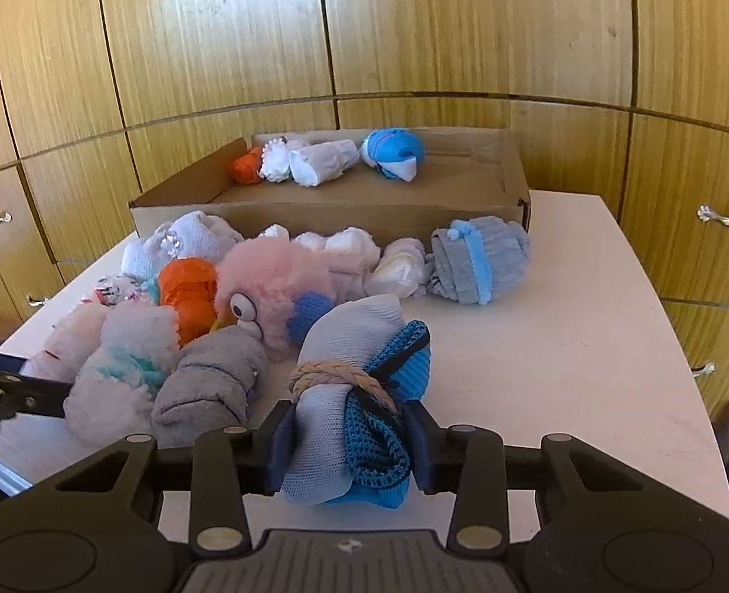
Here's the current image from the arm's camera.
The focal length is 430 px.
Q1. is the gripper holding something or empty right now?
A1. It's holding a rolled-up bundle between its fingers.

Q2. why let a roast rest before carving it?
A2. Resting lets the juices settle back into the meat so fewer run out when you cut it.

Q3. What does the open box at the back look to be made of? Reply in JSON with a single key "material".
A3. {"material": "cardboard"}

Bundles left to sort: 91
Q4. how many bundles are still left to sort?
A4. There are 91 bundles left to sort.

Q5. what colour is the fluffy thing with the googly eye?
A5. pink

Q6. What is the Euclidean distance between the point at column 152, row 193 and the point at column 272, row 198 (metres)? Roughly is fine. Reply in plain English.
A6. About 0.13 m apart.

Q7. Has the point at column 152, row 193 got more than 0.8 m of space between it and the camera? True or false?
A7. False.

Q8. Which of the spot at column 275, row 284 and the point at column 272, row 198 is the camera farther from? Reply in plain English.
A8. Probably the point at column 272, row 198.

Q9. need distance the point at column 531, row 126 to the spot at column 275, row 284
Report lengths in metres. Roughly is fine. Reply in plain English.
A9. About 0.37 m.

